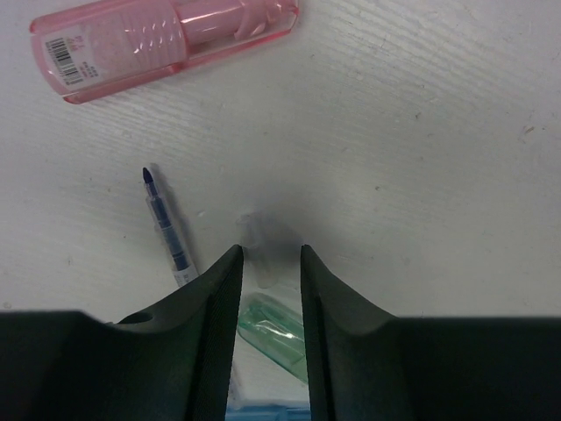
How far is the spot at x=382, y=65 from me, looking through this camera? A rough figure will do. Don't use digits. One hundred nineteen millimetres
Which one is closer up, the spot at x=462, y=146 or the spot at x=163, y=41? The spot at x=163, y=41
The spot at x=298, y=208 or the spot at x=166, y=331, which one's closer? The spot at x=166, y=331
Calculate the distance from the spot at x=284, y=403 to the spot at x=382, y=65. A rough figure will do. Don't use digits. One hundred eighty-two millimetres
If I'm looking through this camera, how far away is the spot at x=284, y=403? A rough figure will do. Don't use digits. One hundred ninety-five millimetres
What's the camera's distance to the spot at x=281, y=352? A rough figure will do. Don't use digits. One hundred sixty-six millimetres
